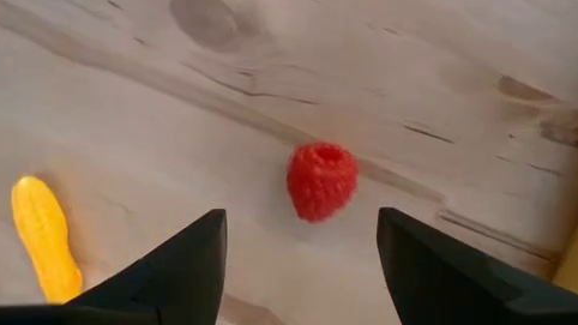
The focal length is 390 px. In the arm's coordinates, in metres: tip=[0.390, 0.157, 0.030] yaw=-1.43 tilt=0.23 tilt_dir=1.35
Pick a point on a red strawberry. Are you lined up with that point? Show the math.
Red strawberry: at (323, 174)
Spot straight below the gripper: (315, 198)
Error right in the picture ≈ 0.002 m
Error up in the picture ≈ 0.008 m
Picture right, in the arm's axes = (cos(yaw), sin(yaw)) = (cos(-1.43), sin(-1.43)) = (0.140, -0.990)
Picture up, in the arm's axes = (-sin(yaw), cos(yaw)) = (0.990, 0.140)
Move = error right · picture right + error up · picture up = 0.002 · (0.140, -0.990) + 0.008 · (0.990, 0.140) = (0.008, -0.001) m
Goal = tip + move = (0.390, 0.157) + (0.008, -0.001) = (0.398, 0.156) m
Length of the move = √(0.008² + (-0.001)²) = 0.008 m
Lined up (within 0.02 m)? 0.008 < 0.02, so yes
